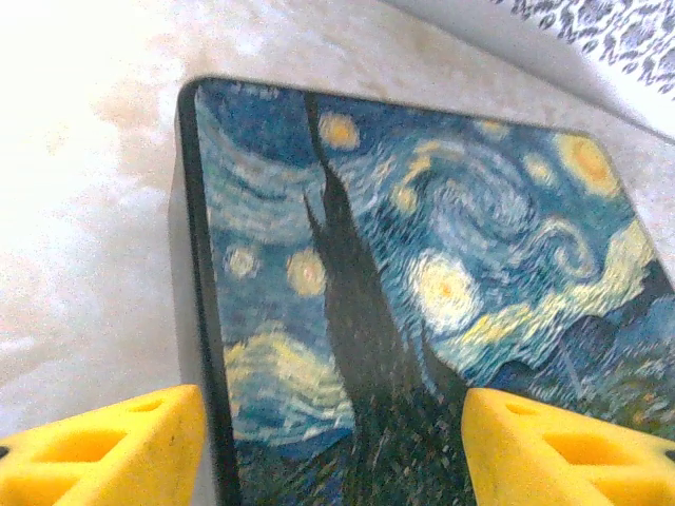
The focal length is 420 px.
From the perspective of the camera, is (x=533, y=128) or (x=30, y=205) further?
(x=533, y=128)

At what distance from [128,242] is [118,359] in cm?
5.6

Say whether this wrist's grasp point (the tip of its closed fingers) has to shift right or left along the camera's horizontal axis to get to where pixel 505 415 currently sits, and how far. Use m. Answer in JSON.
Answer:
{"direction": "right", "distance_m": 0.031}

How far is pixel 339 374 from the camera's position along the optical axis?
0.410 ft

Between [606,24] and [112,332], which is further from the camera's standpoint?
[606,24]

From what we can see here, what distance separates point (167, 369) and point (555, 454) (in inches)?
6.42

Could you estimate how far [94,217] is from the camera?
0.197 m

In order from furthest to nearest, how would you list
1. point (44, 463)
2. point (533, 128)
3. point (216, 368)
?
point (533, 128) → point (216, 368) → point (44, 463)

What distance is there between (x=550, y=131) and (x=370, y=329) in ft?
0.562

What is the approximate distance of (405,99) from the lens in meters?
0.327

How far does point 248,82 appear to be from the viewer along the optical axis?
0.156 m

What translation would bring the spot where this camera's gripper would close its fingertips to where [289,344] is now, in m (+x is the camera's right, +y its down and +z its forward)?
(-0.013, -0.008, 0.029)

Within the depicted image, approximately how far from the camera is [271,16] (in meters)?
0.302

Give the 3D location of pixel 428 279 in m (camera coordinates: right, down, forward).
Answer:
(0.036, 0.009, 0.153)

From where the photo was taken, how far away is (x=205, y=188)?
0.432 ft

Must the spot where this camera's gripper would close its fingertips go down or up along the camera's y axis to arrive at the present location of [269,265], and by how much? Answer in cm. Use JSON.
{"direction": "up", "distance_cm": 3.2}

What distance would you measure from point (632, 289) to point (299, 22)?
281 mm

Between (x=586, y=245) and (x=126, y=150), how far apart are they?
0.239 metres

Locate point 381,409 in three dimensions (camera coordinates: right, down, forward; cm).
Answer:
(1.5, 4.7, 12.6)

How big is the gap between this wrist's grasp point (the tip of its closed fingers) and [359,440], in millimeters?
33

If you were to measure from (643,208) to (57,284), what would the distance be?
0.500m

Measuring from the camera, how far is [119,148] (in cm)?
21.6

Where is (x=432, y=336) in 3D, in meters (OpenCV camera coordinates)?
(0.035, 0.028, 0.144)

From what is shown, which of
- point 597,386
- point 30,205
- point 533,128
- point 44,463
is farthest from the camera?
point 533,128

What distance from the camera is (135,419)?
7.4 cm

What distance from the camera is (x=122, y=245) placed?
0.648 ft

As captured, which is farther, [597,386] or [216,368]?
[597,386]
